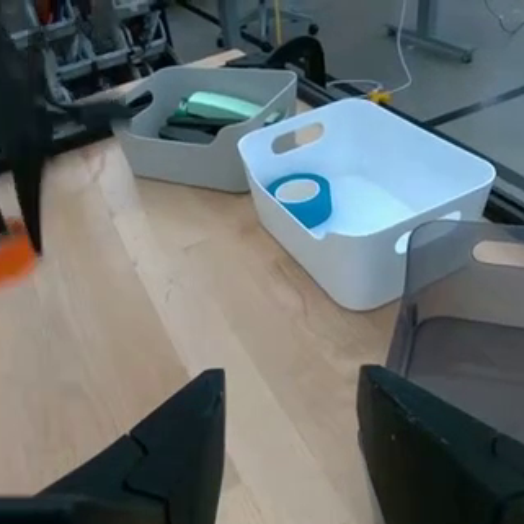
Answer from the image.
Q1. are your jaws right of the white bin at pixel (408, 180)? Answer in JSON.
A1. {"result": false}

Q2. Toward the blue tape roll: must the white bin at pixel (408, 180) shift left or right in the frame? Answer in JSON.
A2. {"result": "left"}

